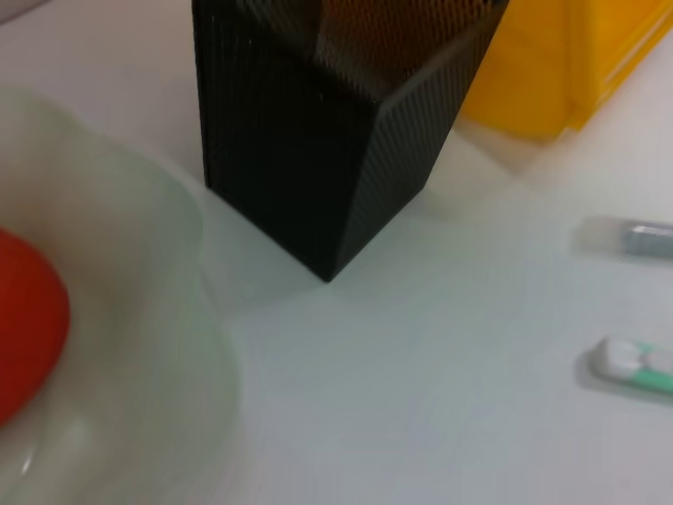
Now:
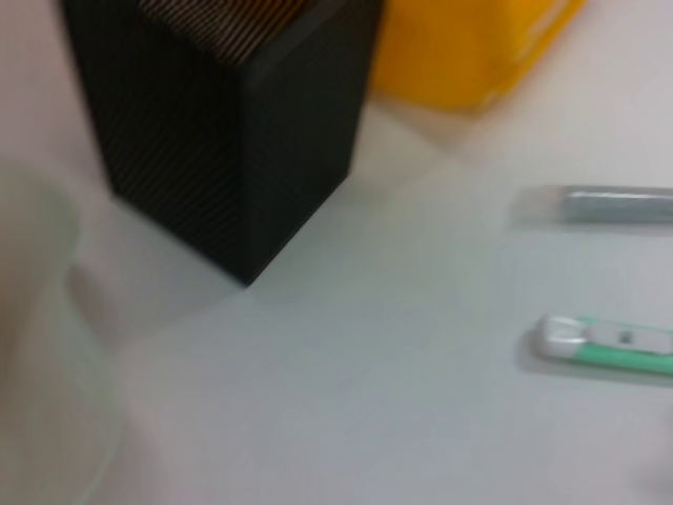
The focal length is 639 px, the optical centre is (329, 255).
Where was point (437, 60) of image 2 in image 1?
[522, 90]
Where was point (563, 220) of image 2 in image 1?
[623, 250]
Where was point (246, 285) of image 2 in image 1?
[326, 281]
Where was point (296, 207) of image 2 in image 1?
[380, 215]
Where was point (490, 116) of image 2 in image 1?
[558, 145]
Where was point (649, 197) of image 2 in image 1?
out of view
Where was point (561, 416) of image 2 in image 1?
[613, 433]
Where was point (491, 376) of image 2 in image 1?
[550, 390]
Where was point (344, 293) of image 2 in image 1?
[415, 299]
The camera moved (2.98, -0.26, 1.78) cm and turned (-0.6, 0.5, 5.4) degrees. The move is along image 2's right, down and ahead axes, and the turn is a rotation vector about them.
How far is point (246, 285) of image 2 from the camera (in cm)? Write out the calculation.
Match in image 1: (326, 281)
Lens distortion: small
Without the rotation = (326, 281) rotated by (0.6, -0.5, -5.4) degrees = (323, 275)
Shift in x = 323 − 246 = 77 px
Pixels from centre = 323 − 329 = -6 px
Depth = (focal length × move right − pixels from centre × move ahead) / shift = (639 × 2.98 − (-6) × 1.78) / 77 = (1904.22 − (-10.68)) / 77 = 1914.9 / 77 = 24.9 cm
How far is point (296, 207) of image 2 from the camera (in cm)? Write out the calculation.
Match in image 1: (380, 215)
Lens distortion: small
Without the rotation = (380, 215) rotated by (0.6, -0.5, -5.4) degrees = (370, 204)
Shift in x = 370 − 296 = 74 px
Pixels from centre = 370 − 329 = 41 px
Depth = (focal length × move right − pixels from centre × move ahead) / shift = (639 × 2.98 − 41 × 1.78) / 74 = (1904.22 − 72.98) / 74 = 1831.24 / 74 = 24.7 cm
